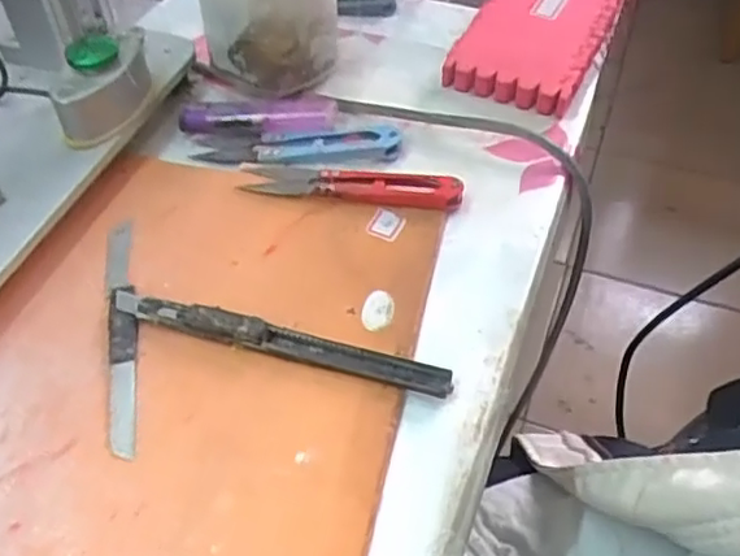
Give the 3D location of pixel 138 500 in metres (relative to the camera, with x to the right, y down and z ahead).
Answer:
(-0.078, 0.075, 0.251)

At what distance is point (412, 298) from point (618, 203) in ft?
3.538

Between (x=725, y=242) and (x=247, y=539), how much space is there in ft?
3.980

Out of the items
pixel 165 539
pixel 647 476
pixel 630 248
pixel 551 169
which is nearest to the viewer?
pixel 165 539

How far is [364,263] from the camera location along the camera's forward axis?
0.320 m

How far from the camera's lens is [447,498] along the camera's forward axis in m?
0.253

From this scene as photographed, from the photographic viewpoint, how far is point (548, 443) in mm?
432

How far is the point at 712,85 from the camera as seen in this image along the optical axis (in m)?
1.555

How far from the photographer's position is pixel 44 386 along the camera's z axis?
281 millimetres

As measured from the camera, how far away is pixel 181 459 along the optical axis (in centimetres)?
26.0

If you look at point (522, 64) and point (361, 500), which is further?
point (522, 64)

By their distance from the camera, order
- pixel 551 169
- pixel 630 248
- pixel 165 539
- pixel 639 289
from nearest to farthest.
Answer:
pixel 165 539 → pixel 551 169 → pixel 639 289 → pixel 630 248

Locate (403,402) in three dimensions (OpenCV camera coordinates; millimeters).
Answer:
(12, 46, 274)

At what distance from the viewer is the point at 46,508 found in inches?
9.83

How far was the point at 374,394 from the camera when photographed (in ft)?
0.906

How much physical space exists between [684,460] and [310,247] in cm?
18.1

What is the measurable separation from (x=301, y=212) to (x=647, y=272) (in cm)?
110.0

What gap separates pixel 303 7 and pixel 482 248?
14.6 centimetres

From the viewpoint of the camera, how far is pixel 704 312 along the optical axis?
3.748ft

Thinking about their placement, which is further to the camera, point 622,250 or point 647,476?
point 622,250

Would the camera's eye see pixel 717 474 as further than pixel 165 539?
Yes

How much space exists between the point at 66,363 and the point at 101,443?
41mm

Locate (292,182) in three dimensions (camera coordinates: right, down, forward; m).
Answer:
(-0.036, -0.045, 0.348)
